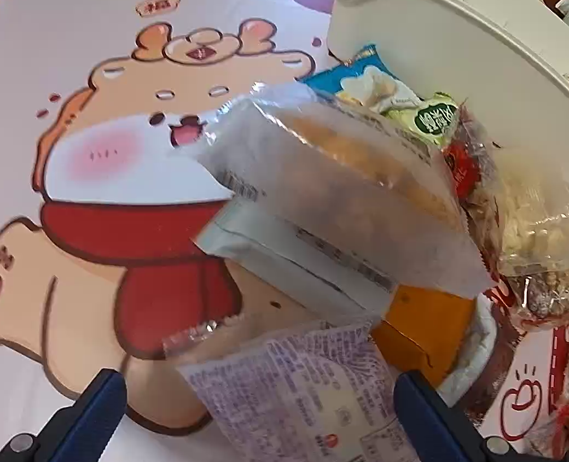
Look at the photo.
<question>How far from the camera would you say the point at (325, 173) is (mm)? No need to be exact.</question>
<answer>107 millimetres</answer>
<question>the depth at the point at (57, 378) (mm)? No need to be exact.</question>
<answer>118 millimetres</answer>
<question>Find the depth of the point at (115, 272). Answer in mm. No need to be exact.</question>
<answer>141 millimetres</answer>
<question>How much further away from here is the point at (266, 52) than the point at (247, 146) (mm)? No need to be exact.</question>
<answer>107 millimetres</answer>
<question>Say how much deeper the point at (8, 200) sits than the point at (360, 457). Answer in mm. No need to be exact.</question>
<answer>52 millimetres</answer>
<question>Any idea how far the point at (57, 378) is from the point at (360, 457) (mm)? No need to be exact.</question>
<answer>135 millimetres</answer>
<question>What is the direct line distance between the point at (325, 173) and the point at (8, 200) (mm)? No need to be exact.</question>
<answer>173 millimetres</answer>
